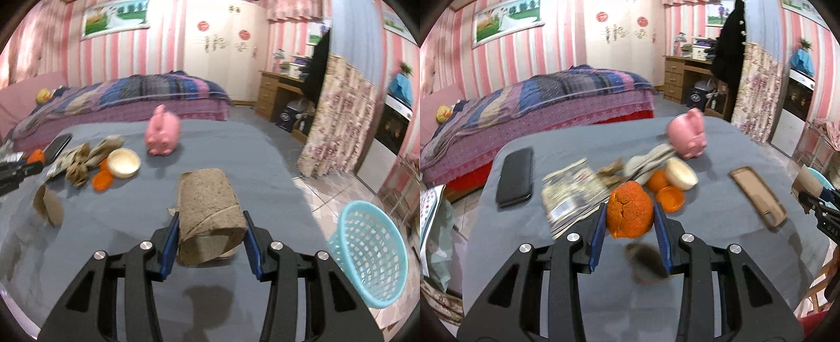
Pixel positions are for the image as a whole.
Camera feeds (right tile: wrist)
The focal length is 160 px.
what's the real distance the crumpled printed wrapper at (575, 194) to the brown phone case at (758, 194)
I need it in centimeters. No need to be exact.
They're about 32 cm apart.
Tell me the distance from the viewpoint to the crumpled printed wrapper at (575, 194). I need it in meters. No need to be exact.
0.21 m.
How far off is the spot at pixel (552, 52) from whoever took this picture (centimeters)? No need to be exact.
About 202 cm.
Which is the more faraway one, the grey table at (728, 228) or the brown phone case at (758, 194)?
Probably the brown phone case.
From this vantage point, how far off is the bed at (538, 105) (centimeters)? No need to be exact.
84 cm from the camera.
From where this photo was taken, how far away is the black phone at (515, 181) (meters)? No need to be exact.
Its depth is about 0.25 m.
